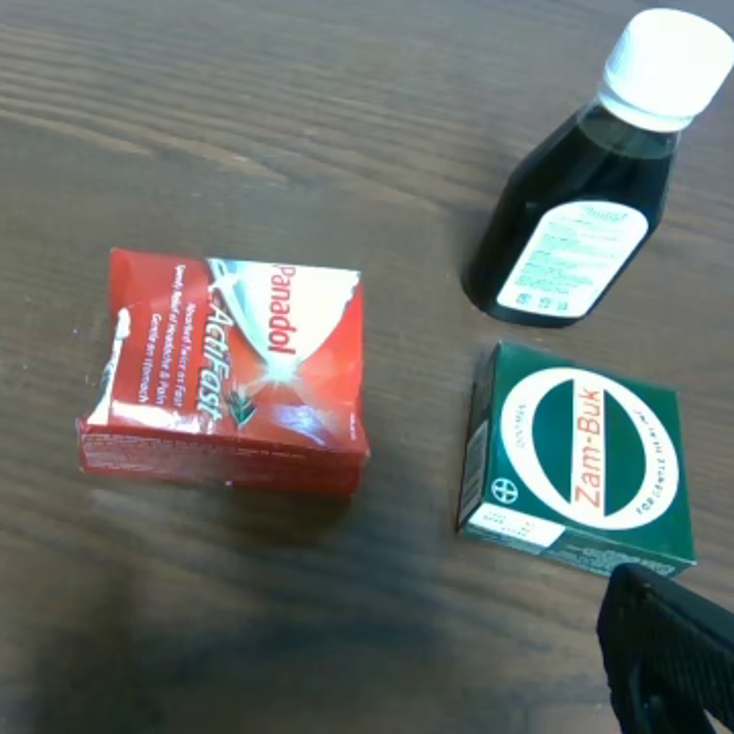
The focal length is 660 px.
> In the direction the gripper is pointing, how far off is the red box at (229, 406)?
10 centimetres
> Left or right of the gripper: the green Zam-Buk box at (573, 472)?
right
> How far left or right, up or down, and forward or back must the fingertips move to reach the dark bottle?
10 centimetres right / 3 centimetres up / 14 centimetres forward
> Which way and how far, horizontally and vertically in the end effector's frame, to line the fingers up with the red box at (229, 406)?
1 centimetre left / 2 centimetres down
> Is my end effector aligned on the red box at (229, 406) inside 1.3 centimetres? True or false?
false
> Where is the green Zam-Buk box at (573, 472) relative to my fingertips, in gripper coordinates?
9 centimetres right / 4 centimetres down / 9 centimetres forward
